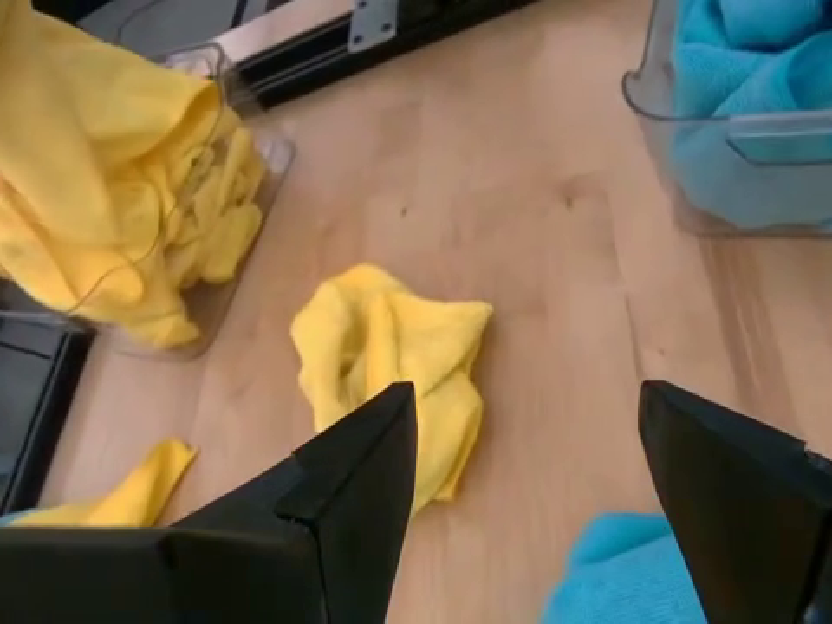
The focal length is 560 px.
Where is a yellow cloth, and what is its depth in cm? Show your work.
Position in the image: (108, 215)
Endpoints: (15, 280), (117, 49)
Size in pixels = √((117 - 15)² + (280 - 49)²) = 253 px
True size ≈ 18.1 cm
Depth = focal length × true size / size in pixels = 560 × 18.1 / 253 = 40.1 cm
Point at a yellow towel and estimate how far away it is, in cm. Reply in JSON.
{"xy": [130, 508], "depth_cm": 38.0}
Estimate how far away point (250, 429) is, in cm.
40.1
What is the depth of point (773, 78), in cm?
22.6
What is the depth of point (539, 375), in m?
0.329
